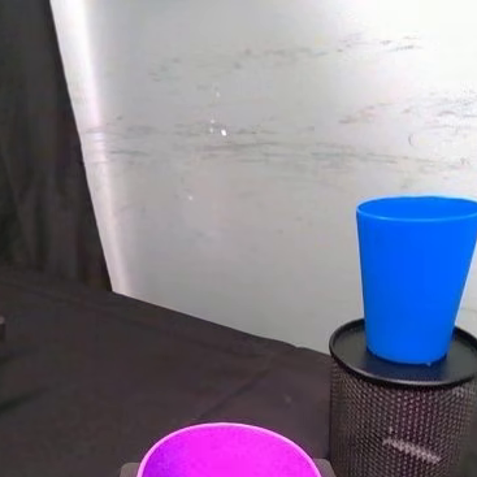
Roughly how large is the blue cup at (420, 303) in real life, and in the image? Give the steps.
True size ≈ 9.6 cm
Opposite edges: (420, 196), (420, 363)
Apparent size = 363 - 196 = 167 px
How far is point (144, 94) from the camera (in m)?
0.928
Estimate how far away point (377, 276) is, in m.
0.267
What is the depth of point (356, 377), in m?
0.275
